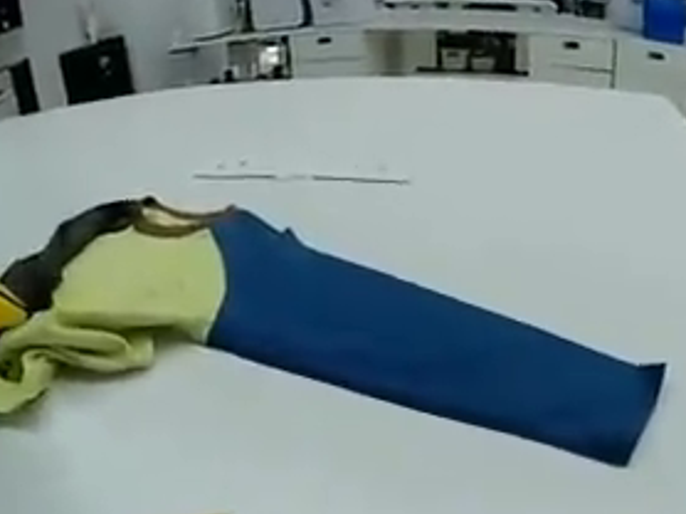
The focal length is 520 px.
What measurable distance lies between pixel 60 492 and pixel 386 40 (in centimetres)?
278.0

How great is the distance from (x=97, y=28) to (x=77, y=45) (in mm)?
161

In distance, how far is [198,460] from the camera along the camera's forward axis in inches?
11.13

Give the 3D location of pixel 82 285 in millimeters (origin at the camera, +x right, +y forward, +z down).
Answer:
(-244, 444, 24)

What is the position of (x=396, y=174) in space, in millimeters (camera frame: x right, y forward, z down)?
(64, 629, -101)

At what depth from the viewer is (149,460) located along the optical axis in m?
0.28

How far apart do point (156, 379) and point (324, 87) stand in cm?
89.9

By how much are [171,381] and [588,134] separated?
2.234ft

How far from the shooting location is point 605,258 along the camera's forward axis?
42.5 centimetres

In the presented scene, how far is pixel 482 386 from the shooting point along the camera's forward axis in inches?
12.06

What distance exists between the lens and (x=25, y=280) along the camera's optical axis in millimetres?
439

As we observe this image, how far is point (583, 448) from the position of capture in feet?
0.84

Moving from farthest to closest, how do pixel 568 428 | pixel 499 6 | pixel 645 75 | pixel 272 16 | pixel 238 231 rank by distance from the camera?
pixel 499 6, pixel 272 16, pixel 645 75, pixel 238 231, pixel 568 428

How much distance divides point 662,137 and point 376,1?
227.0cm

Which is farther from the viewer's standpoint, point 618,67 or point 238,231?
point 618,67

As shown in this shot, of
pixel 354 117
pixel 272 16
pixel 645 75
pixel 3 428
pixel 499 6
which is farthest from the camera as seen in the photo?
pixel 499 6

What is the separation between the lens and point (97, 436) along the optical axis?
0.998 ft

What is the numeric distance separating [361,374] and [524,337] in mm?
116

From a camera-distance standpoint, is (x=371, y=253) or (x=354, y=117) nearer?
(x=371, y=253)

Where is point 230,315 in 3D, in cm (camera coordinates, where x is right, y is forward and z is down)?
(-8.6, 39.1, 4.4)

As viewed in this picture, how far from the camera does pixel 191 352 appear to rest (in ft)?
1.22

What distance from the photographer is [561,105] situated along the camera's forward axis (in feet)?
2.91

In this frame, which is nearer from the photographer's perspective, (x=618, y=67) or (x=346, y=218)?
(x=346, y=218)
